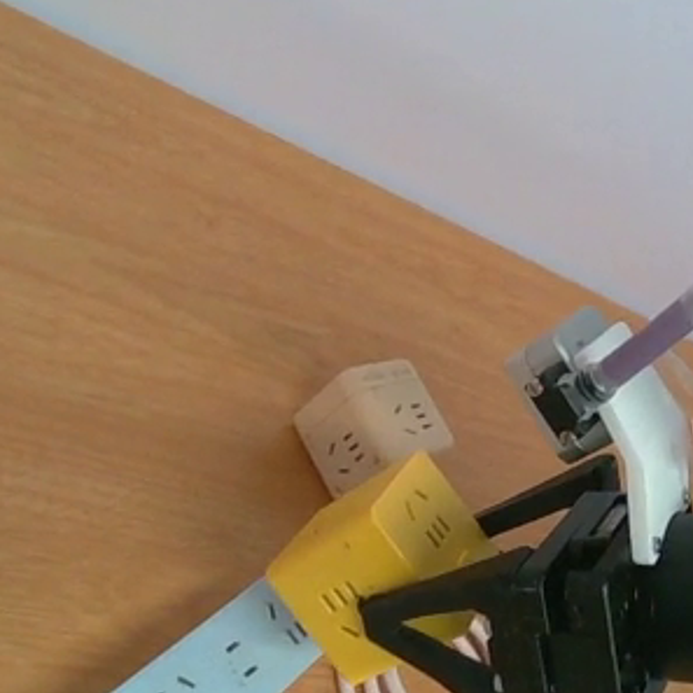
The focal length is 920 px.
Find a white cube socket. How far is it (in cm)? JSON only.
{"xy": [374, 416], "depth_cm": 46.7}
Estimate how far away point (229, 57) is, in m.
0.587
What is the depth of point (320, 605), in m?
0.348
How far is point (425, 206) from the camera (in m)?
0.722
